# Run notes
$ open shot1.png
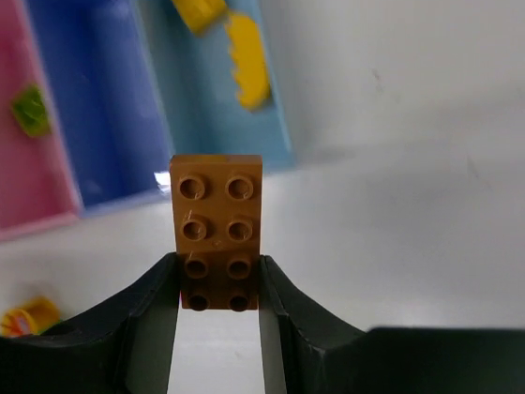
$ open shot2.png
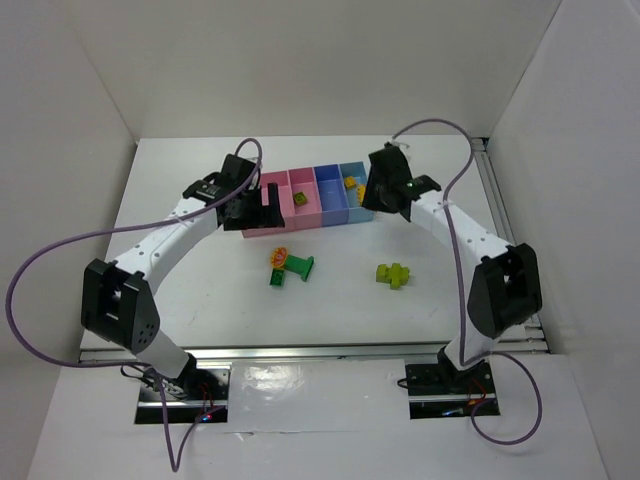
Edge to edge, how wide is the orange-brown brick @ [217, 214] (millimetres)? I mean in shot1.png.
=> 31 mm
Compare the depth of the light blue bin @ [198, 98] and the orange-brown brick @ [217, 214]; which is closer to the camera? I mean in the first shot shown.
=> the orange-brown brick
